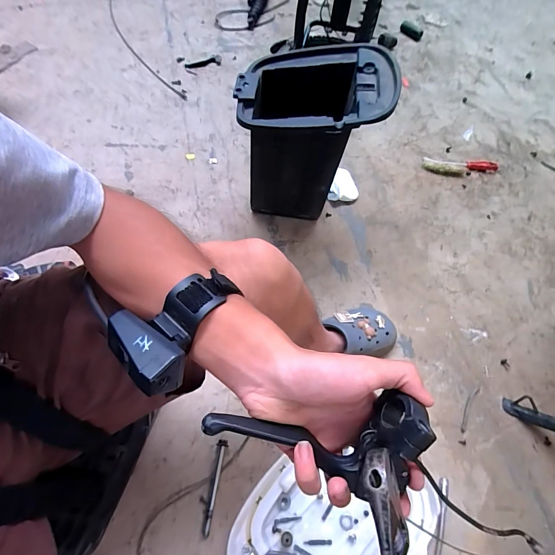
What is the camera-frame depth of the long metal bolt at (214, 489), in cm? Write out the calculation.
Opposite edges: (223, 439), (203, 538)
Physical size across the view: about 18.1 cm
Size in pixels = sqrt((223 - 203)^2 + (538 - 439)^2) = 101 px
Focal length: about 330 px
Distance from the camera = focal length * physical size / size in pixels = 330 * 18.1 / 101 = 59.1 cm
